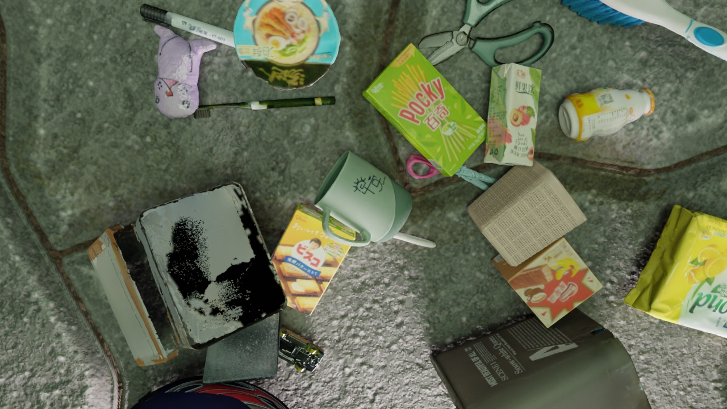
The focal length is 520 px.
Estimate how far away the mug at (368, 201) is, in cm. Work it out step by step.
Edges: (327, 173), (402, 227)
Real span: about 11.7 cm
Span in the image = sqrt((402 - 327)^2 + (227 - 173)^2) = 92 px
Depth = focal length * real span / span in the image = 520 * 11.7 / 92 = 66.1 cm
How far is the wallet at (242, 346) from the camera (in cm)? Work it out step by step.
Edges: (207, 348), (278, 347)
Real span: about 9.6 cm
Span in the image = sqrt((278 - 207)^2 + (348 - 347)^2) = 71 px
Depth = focal length * real span / span in the image = 520 * 9.6 / 71 = 70.3 cm
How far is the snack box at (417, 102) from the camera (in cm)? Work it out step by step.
Edges: (385, 68), (471, 154)
Real span: about 15.6 cm
Span in the image = sqrt((471 - 385)^2 + (154 - 68)^2) = 122 px
Depth = focal length * real span / span in the image = 520 * 15.6 / 122 = 66.5 cm
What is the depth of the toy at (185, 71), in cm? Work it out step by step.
Edges: (172, 30), (172, 118)
Real span: about 10.9 cm
Span in the image = 118 - 30 = 88 px
Depth = focal length * real span / span in the image = 520 * 10.9 / 88 = 64.4 cm
